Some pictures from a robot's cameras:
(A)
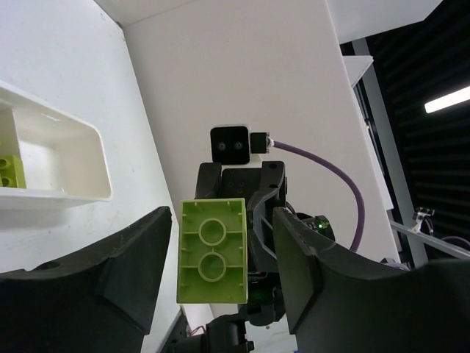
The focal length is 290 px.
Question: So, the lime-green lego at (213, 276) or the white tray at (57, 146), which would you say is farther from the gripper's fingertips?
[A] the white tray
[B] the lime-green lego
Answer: A

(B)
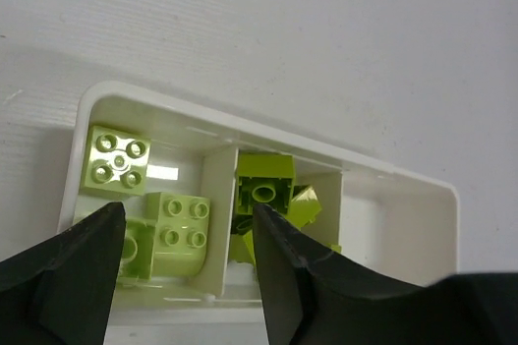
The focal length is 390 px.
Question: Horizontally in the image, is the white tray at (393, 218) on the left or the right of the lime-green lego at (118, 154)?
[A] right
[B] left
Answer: A

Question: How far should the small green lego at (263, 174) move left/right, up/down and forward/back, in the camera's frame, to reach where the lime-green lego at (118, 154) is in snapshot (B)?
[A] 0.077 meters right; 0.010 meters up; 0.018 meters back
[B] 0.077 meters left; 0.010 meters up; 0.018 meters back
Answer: B

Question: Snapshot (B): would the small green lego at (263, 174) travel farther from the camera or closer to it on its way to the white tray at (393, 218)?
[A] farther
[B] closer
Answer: A

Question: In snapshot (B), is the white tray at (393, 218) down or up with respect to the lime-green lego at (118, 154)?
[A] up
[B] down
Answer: B

